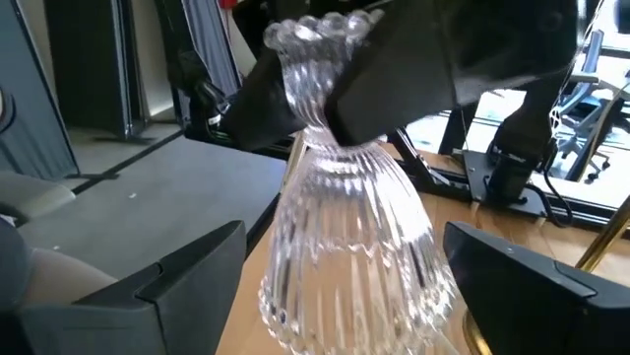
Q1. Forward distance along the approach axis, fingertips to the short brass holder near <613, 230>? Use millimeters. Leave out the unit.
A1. 26

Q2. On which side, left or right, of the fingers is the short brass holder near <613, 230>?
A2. right

